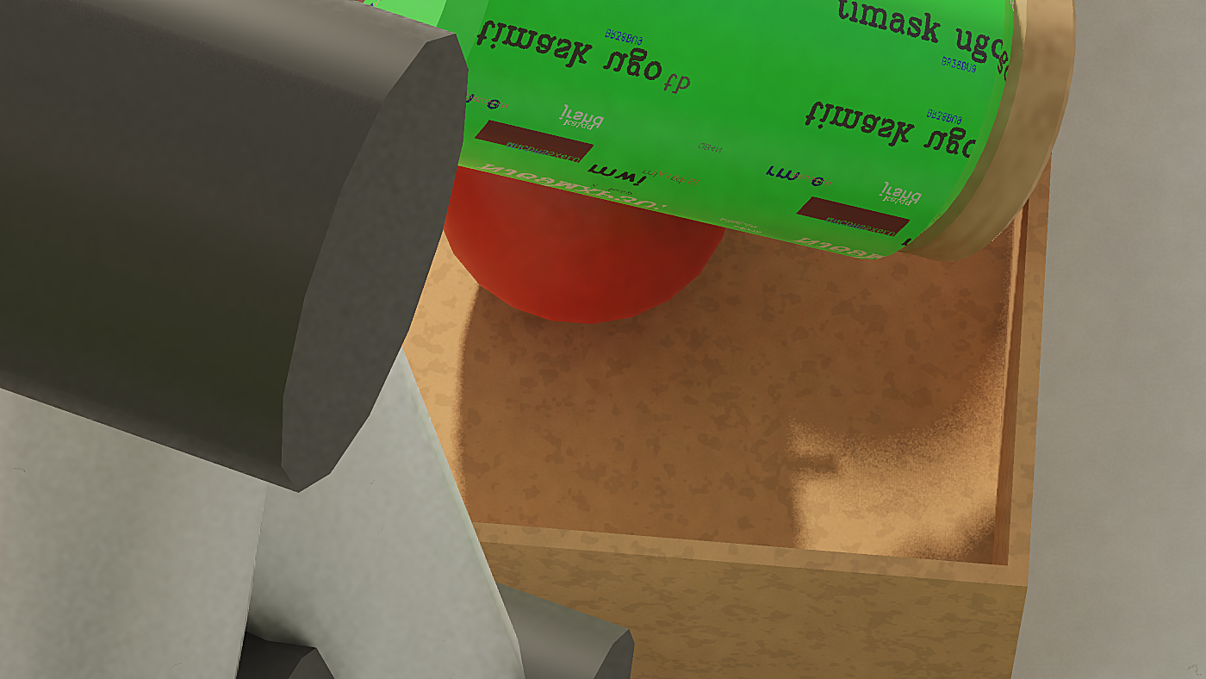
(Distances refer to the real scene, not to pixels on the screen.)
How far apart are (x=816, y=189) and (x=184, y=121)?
425mm

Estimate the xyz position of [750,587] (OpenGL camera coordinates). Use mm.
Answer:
(30, -50, -883)

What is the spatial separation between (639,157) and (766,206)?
0.03m

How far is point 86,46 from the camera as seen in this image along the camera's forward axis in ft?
1.51

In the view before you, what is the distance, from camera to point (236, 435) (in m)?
0.47

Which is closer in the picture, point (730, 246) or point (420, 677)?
point (420, 677)

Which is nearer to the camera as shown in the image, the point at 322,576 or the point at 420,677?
the point at 322,576

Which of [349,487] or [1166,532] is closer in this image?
[349,487]

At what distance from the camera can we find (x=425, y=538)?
592 mm

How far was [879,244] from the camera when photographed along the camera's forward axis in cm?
89.2

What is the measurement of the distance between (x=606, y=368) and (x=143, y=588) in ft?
1.48

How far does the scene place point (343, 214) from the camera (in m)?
0.46

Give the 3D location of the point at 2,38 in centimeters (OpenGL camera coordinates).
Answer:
(-6.4, 3.2, -46.2)

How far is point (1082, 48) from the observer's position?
40.01 inches

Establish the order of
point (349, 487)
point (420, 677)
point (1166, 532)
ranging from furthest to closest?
point (1166, 532)
point (420, 677)
point (349, 487)

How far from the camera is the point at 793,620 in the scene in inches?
35.28

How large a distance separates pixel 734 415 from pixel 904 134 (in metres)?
0.12

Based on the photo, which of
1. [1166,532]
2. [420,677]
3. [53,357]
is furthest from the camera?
[1166,532]

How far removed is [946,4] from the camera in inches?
34.13

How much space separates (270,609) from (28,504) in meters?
0.08

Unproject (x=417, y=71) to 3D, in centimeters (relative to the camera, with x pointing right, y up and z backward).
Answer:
(-2.0, 2.9, -46.8)

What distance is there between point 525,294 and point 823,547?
0.283ft

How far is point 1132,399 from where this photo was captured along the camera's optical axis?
97.4 cm
